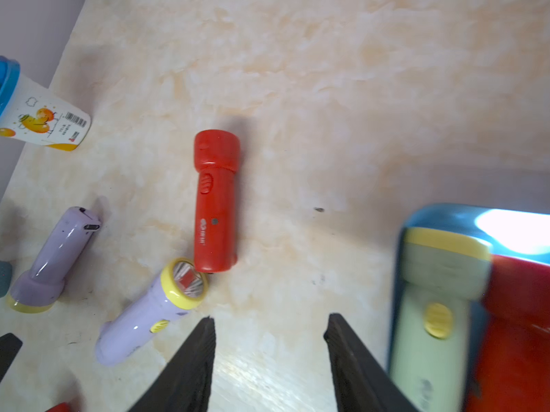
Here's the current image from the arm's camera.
1. Ranking the objects by how close they appear to the image's bottom edge, closest first, does the pale green flashlight @ (439, 314) rank above the red flashlight @ (215, 204)?
Yes.
2. A shout from the camera bounces off each object. Which of the red flashlight @ (215, 204) or the pale green flashlight @ (439, 314) sends its echo back slower?
The red flashlight.
3. A person stands in front of the camera, facing it. Which of their hands, right or left, is nearer to the pale green flashlight @ (439, 314)?
Left.
4. If a banner gradually covered the image from the bottom up, which of the red flashlight @ (215, 204) or the pale green flashlight @ (439, 314) would be hidden first?
The pale green flashlight.
5. Which side of the red flashlight @ (215, 204) would I tap, right or left as seen in the image, to move it farther from the pale green flashlight @ (439, 314)?
Right.
